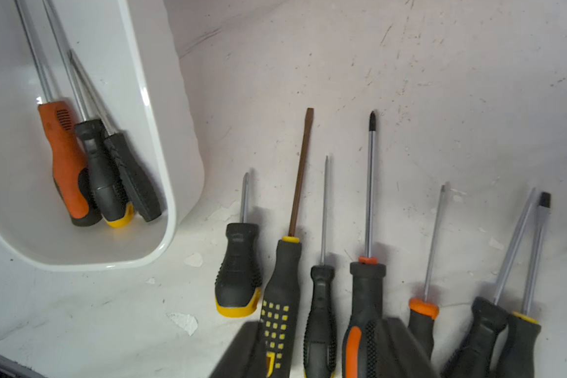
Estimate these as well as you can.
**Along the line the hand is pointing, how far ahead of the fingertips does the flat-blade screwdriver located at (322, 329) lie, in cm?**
8.8

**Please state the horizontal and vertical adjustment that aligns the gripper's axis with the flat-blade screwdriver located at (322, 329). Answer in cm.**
right by 0.1, down by 11.2

